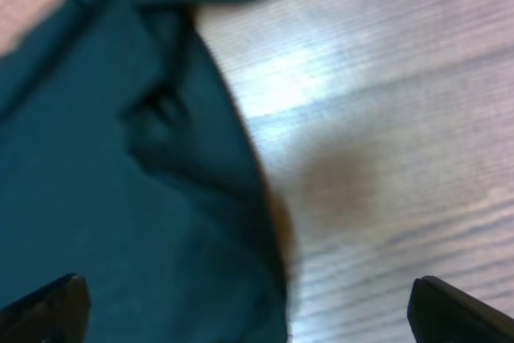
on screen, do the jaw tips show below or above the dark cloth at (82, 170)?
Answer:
Below.
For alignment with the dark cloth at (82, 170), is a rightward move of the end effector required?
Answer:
No.
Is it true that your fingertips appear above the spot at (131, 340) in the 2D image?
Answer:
Yes.
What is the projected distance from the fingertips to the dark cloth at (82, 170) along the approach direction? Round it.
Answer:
6 in.
